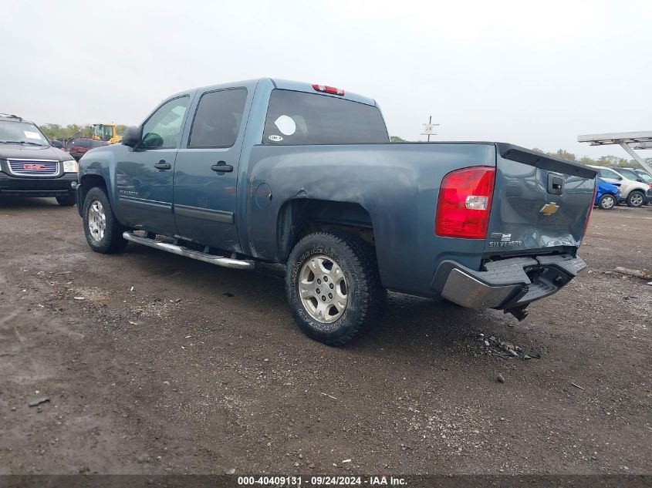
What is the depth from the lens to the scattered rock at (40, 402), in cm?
247.7
